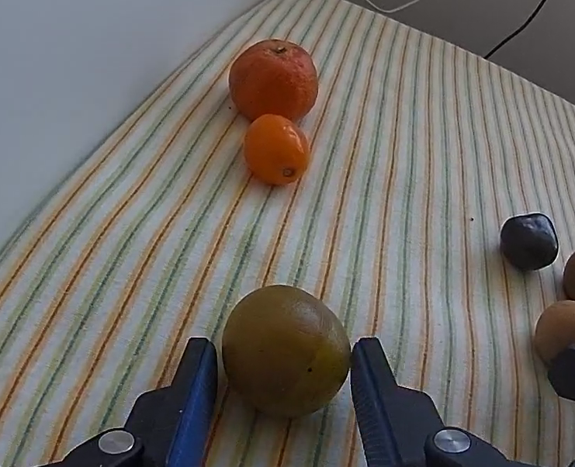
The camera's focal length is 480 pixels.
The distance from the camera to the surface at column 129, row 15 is 0.155 metres.
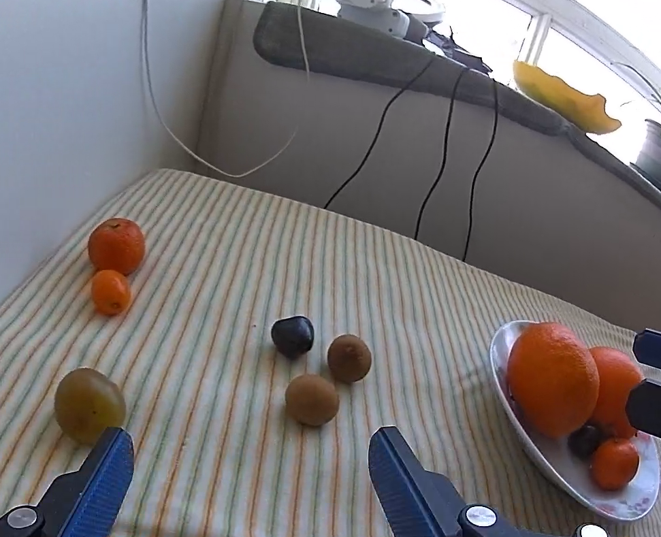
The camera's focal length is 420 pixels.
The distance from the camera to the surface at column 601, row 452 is 0.226 metres.
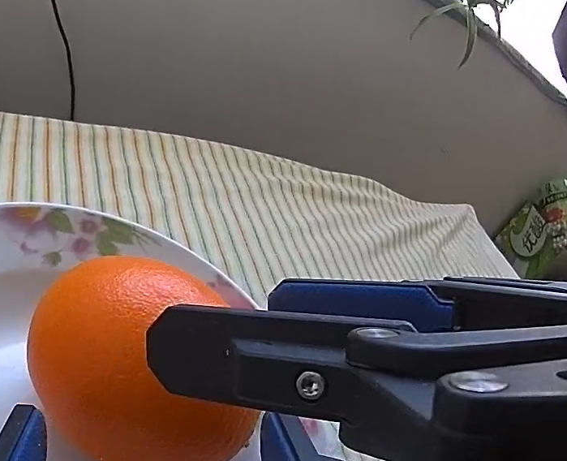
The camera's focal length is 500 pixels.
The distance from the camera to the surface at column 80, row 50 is 0.410 metres.
